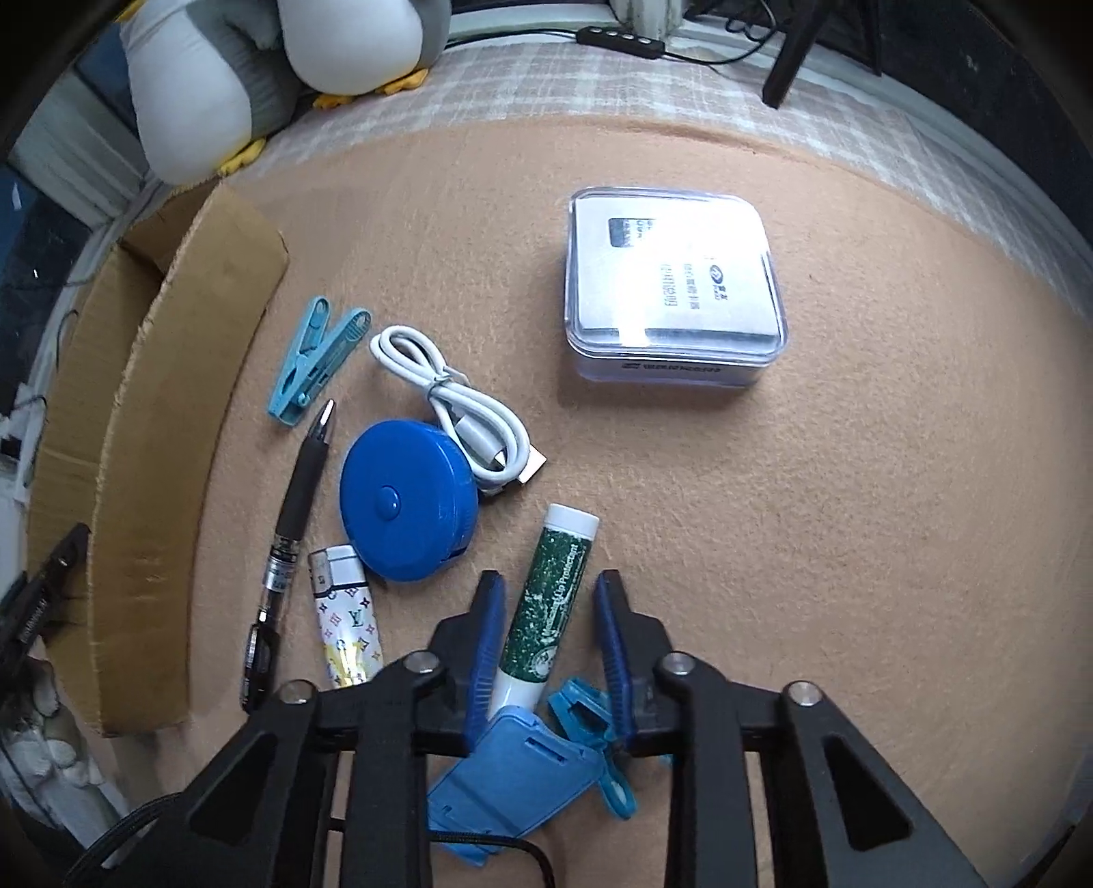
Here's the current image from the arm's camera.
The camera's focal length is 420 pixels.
Question: Is it wrong to say the green lip-balm tube isn't to the right of the blue clothespin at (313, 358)?
Answer: yes

Question: A cursor meant for the blue clothespin was placed on the green lip-balm tube by mistake. Which direction, as seen in this photo, corrects it: left or right?
Answer: left

Question: A caption banner slides in from one edge of the photo. From which edge, top or bottom, must it come to cover the green lip-balm tube before the blue clothespin?
Answer: bottom

